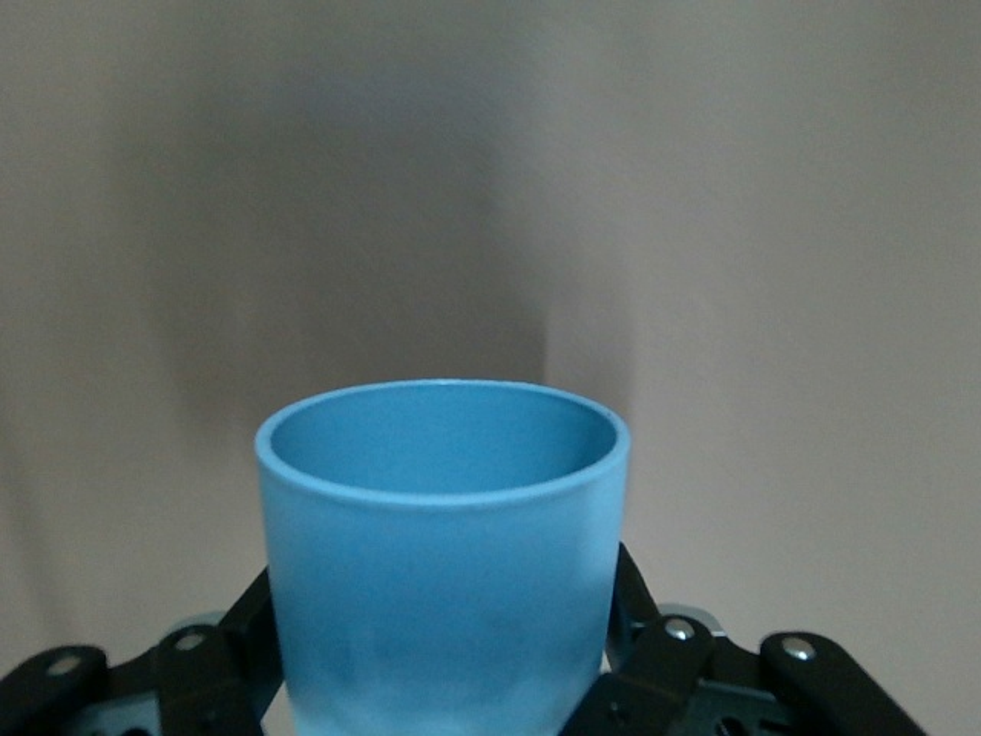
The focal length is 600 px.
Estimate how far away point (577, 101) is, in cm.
18.0
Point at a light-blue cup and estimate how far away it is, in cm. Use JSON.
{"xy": [445, 514], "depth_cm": 9.3}
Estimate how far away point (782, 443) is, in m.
0.188
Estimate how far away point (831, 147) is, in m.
0.182
